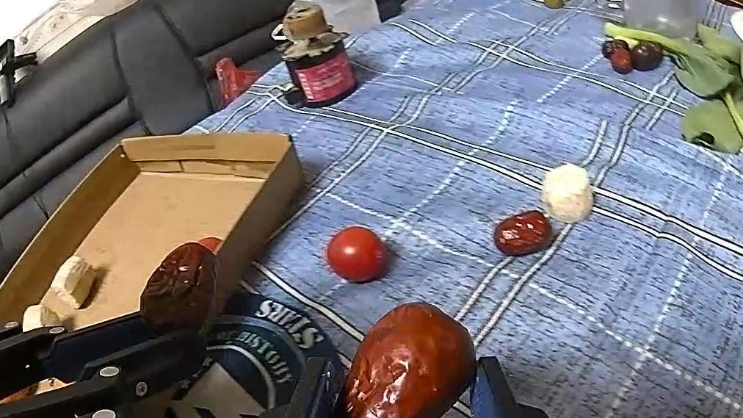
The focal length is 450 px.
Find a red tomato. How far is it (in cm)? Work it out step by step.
Pixel: (357, 256)
Edges: (326, 254), (386, 254)
Size in pixels = 386 − 326 = 60 px
Physical size ≈ 3.2 cm
Distance from the camera = focal length × physical size / size in pixels = 450 × 3.2 / 60 = 24.0 cm
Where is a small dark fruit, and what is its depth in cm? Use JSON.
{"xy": [646, 54], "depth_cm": 32.7}
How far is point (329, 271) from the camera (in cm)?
25.9
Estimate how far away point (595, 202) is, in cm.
25.0
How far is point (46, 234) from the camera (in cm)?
29.7
